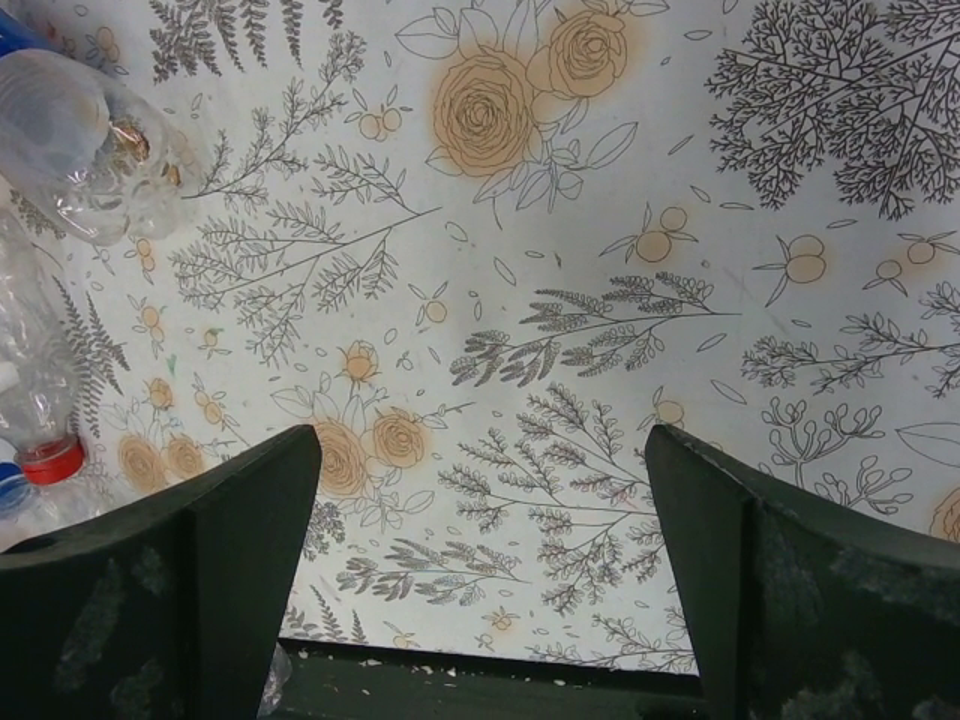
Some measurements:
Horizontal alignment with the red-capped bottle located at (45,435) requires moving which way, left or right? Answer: left
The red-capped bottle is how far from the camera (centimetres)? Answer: 34.7
